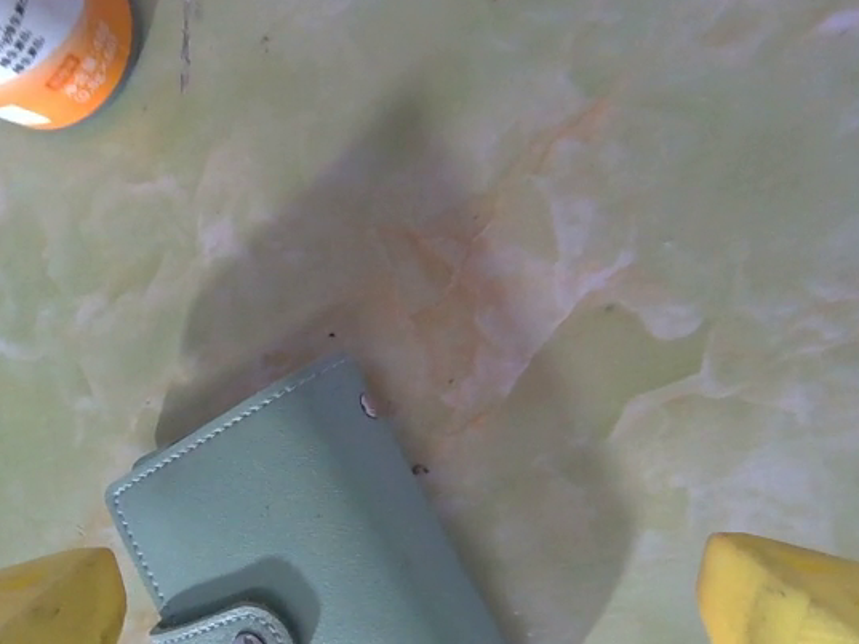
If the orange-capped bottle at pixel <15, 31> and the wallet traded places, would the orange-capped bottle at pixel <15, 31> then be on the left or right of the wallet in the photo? right
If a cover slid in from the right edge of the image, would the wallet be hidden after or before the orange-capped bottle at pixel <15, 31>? before
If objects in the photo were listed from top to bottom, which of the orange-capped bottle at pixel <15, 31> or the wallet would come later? the wallet
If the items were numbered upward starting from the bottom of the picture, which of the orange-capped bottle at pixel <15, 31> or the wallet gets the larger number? the orange-capped bottle
